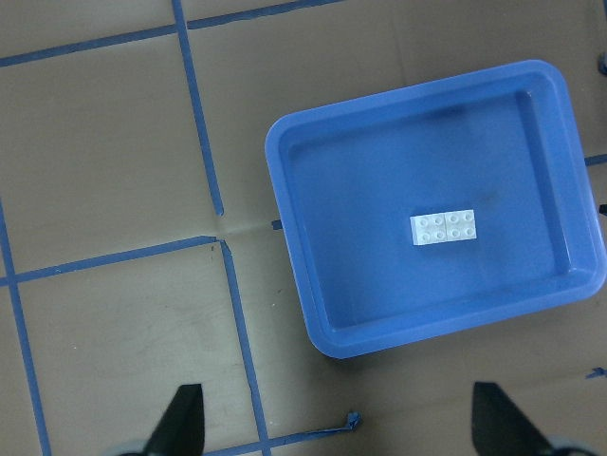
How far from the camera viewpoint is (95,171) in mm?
495

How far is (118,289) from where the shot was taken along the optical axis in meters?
0.494

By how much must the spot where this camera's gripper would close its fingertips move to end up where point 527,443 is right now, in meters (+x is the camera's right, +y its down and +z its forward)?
(0.044, -0.004, -0.050)

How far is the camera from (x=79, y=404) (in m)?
0.491

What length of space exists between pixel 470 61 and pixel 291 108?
0.213m

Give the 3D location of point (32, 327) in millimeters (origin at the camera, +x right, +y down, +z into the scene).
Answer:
(-309, 112, 491)

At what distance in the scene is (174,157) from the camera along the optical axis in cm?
49.7

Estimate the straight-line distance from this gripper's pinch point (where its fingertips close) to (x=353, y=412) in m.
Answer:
0.371

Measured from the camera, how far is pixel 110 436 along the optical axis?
49.2 centimetres

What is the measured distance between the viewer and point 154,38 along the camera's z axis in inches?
19.58

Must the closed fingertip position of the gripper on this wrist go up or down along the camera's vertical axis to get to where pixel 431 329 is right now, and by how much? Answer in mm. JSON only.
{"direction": "down", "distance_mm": 51}

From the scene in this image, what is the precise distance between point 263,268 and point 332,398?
167 mm

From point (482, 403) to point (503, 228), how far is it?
40.5 cm

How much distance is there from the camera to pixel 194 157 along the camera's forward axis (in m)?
0.497

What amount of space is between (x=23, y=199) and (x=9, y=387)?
21.2 cm

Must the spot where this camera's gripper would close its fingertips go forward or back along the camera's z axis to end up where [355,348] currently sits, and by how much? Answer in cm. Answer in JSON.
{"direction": "forward", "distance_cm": 30.8}

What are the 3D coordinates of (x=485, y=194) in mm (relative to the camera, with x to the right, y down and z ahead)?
(203, -38, 501)

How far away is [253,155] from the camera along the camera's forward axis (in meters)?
0.498

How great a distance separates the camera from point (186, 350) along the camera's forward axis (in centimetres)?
49.4

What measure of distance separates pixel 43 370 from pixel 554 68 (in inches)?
25.78

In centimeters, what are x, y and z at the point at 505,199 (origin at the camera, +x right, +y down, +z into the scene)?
(22.7, -3.1, 50.2)

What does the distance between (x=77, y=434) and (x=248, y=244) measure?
0.287 m
